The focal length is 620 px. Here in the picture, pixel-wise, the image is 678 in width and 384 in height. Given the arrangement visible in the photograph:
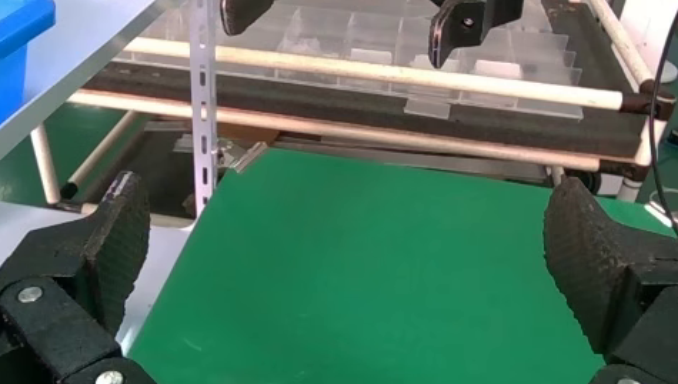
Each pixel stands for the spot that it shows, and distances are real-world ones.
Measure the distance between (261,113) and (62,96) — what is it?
2.126ft

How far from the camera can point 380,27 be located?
1173 mm

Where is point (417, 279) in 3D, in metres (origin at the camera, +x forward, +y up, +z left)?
(0.663, -0.091, -0.082)

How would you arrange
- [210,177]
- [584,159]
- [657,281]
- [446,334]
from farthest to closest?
[584,159], [210,177], [446,334], [657,281]

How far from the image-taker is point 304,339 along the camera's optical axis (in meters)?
0.58

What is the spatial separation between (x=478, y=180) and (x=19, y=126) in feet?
1.94

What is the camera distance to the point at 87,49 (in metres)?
0.42

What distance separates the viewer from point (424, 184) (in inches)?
31.46

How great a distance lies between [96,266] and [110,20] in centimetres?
39.8

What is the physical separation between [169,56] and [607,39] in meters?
0.83

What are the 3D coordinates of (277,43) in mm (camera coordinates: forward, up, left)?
(1093, 265, 110)

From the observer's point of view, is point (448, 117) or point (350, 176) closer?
point (350, 176)

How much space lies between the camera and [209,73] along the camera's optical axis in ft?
2.30

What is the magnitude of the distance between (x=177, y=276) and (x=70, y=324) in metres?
0.55

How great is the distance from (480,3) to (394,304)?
39.5cm

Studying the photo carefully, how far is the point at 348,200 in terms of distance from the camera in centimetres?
76.1

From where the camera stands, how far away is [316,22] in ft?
3.84

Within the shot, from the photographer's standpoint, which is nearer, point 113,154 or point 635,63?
point 635,63

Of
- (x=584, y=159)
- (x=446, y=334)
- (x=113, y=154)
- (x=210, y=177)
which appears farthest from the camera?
(x=113, y=154)

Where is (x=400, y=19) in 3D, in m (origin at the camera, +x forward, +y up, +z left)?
(1.215, 0.341, -0.120)

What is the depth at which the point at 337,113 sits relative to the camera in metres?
1.02

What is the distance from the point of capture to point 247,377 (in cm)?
54.5

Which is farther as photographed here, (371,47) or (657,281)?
(371,47)
